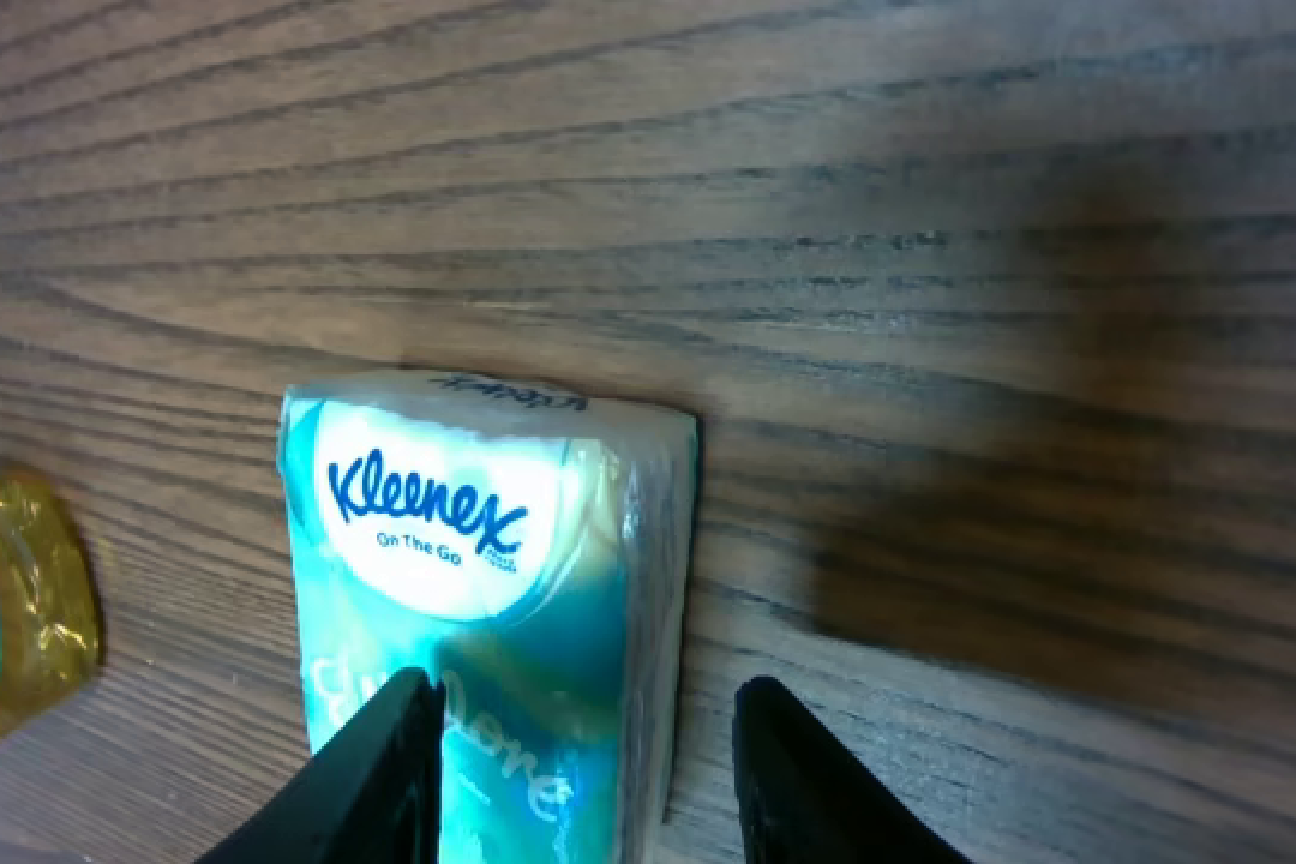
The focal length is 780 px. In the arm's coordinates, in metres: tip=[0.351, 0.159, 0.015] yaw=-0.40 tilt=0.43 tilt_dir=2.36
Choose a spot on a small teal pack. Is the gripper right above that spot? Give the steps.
Small teal pack: pixel (490, 495)
Where the gripper would land: (608, 714)
Offset right in the picture ≈ -0.014 m
Offset up in the picture ≈ 0.026 m
Picture right, in the arm's axes = (cos(yaw), sin(yaw)) = (cos(-0.40), sin(-0.40)) = (0.921, -0.389)
Picture up, in the arm's axes = (-sin(yaw), cos(yaw)) = (0.389, 0.921)
Move = offset right · picture right + offset up · picture up = -0.014 · (0.921, -0.389) + 0.026 · (0.389, 0.921) = (-0.003, 0.029) m
New position = tip + move = (0.351, 0.159) + (-0.003, 0.029) = (0.348, 0.188) m
Length of the move = √((-0.003)² + 0.029²) = 0.029 m
Lined up (within 0.02 m)? 0.029 ≥ 0.02, so no
